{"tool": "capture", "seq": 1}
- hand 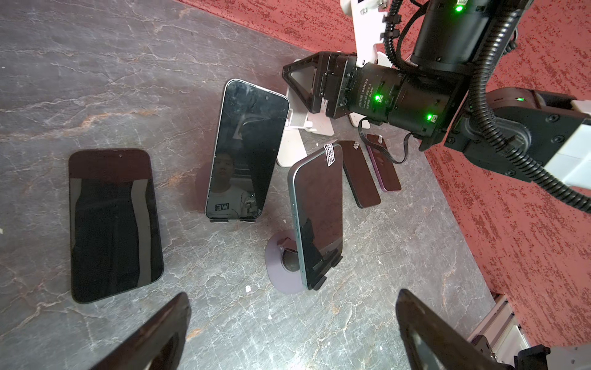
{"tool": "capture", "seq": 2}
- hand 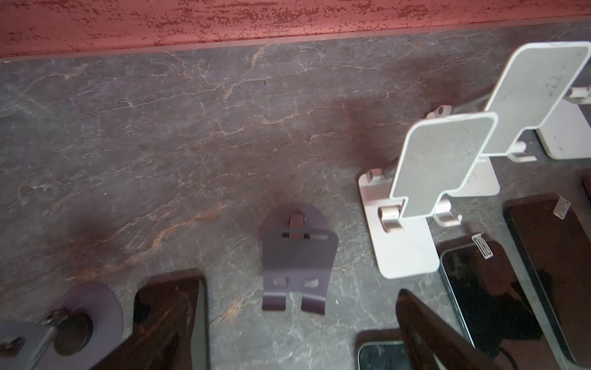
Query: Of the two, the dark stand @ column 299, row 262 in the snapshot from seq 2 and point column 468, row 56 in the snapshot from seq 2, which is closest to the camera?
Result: dark stand @ column 299, row 262 in the snapshot from seq 2
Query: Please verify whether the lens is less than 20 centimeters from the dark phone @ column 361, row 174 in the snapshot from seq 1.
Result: no
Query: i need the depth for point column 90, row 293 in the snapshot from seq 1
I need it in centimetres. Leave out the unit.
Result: 19.1
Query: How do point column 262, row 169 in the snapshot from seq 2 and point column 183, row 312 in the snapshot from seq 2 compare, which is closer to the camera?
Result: point column 183, row 312 in the snapshot from seq 2
